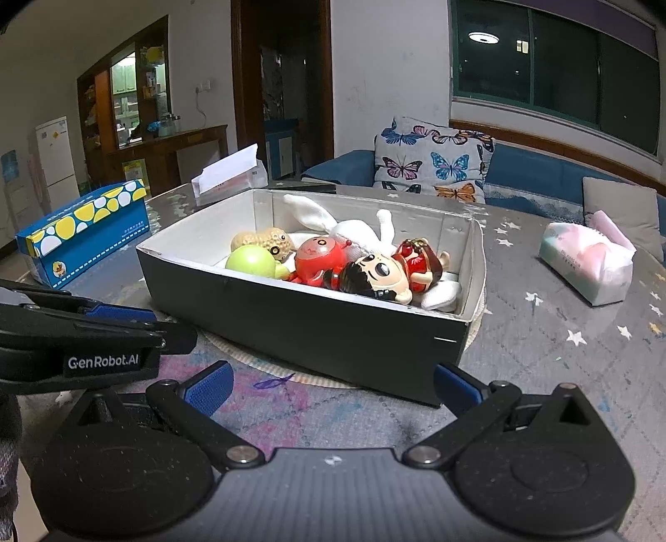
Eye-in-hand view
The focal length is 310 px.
Where in the image do you see the black-haired doll, and how far from the camera (in centimeters)?
Answer:
column 387, row 271, 22.8 cm
nearer the camera? pixel column 233, row 86 or the dark cardboard box at column 316, row 329
Answer:
dark cardboard box at column 316, row 329
Which is nearer in depth, pixel column 124, row 229 or pixel column 140, row 354?
Answer:
pixel column 140, row 354
Point to the green ball toy, then give the depth in centimeters.
Answer:
column 252, row 261, 26.4 cm
In three-dimensional space, how far apart are pixel column 95, row 212 and pixel column 215, row 229 in centimeters?
Answer:
22.4
